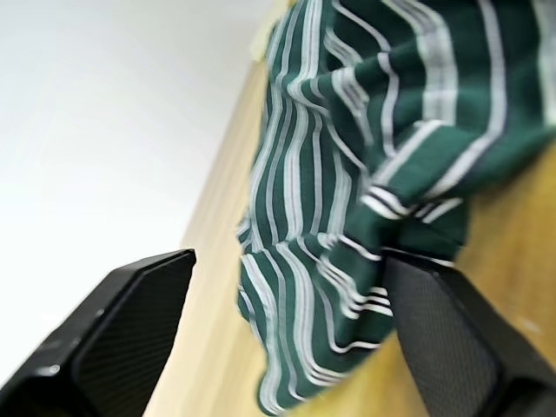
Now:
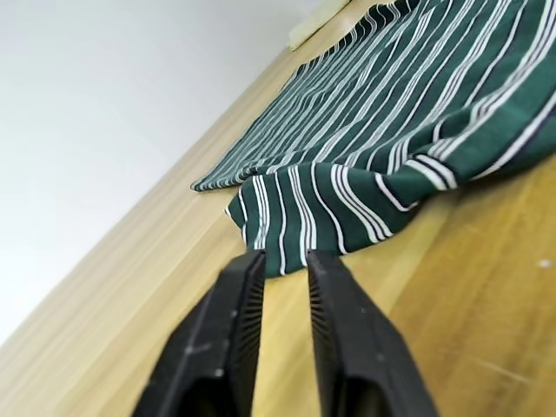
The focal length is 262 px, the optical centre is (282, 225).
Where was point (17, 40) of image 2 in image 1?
[53, 180]
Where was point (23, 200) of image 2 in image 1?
hidden
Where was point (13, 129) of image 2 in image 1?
[76, 251]
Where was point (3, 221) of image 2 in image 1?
hidden
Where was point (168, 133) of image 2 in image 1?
[195, 202]
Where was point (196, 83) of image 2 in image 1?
[204, 149]
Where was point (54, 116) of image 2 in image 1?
[103, 228]
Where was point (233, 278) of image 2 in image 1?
on the gripper
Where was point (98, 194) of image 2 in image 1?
hidden
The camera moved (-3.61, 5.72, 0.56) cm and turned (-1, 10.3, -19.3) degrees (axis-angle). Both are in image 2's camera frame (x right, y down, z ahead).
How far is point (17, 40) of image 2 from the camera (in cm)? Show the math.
In image 1: (53, 180)
Lens distortion: too large to triangulate
Depth ≈ 44.0 cm
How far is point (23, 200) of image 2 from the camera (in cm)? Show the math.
In image 1: hidden, so can't triangulate
Depth ≈ 49.0 cm
